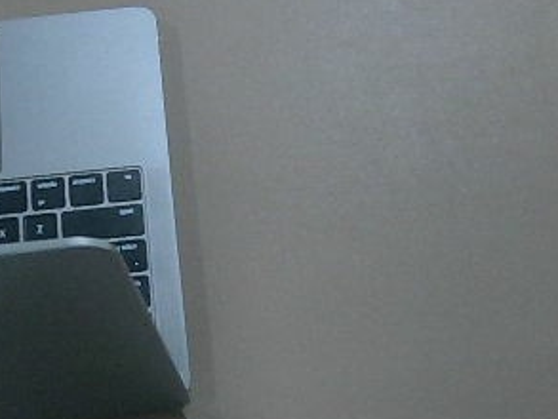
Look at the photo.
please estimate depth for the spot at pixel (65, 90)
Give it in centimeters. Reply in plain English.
In camera coordinates, the spot at pixel (65, 90) has a depth of 46 cm.

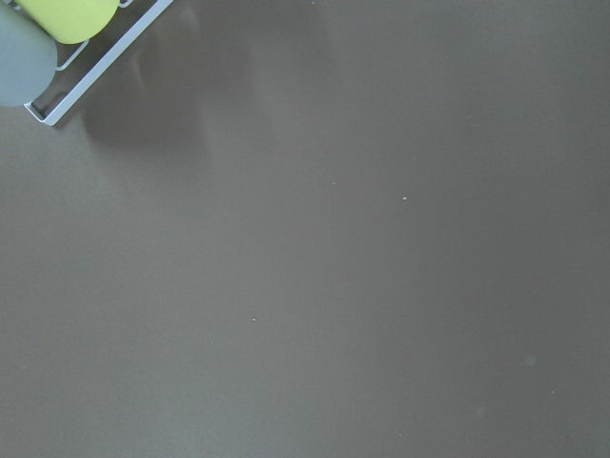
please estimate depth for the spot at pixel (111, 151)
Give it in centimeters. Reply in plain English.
In camera coordinates, the spot at pixel (111, 151) has a depth of 43 cm.

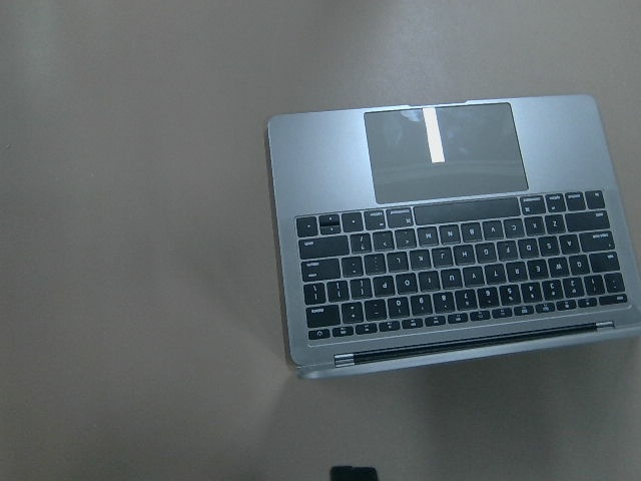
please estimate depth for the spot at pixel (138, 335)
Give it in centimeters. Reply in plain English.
In camera coordinates, the spot at pixel (138, 335) has a depth of 37 cm.

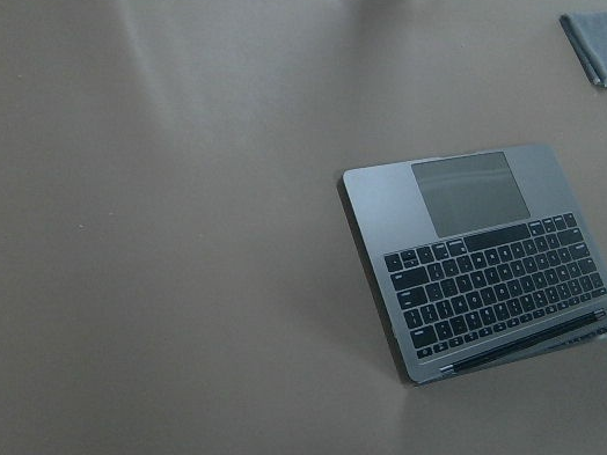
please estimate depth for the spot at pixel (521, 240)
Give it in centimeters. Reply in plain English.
In camera coordinates, the spot at pixel (521, 240) has a depth of 59 cm.

